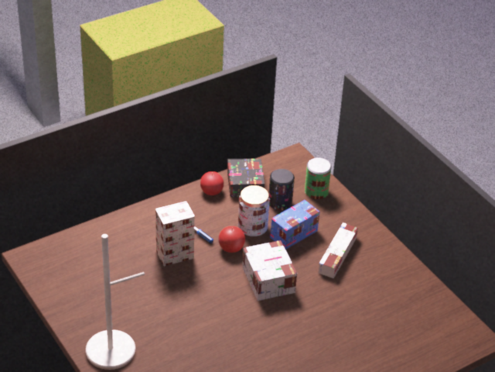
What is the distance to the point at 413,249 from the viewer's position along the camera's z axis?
3.782 meters

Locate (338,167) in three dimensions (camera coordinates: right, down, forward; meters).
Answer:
(0.308, -0.064, 4.018)

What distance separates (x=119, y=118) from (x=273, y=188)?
0.514 meters

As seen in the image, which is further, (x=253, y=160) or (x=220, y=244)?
(x=253, y=160)

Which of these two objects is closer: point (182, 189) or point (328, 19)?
point (182, 189)

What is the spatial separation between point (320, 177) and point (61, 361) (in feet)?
3.929

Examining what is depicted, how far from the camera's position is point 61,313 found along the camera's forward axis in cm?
324.2

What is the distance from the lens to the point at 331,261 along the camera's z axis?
133.06 inches

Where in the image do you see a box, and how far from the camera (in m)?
(338, 250), 3.415 m

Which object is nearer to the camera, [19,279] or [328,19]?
[19,279]

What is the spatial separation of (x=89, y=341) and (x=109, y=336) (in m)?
0.083

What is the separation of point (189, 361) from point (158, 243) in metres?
0.412

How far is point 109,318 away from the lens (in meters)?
3.052

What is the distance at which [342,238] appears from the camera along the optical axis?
136.01 inches

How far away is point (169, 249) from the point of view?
3.362 meters

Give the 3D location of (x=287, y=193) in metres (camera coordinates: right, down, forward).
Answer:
(0.119, 0.022, 3.550)

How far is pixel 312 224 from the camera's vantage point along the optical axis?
137.61 inches

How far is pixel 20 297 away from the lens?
3812mm
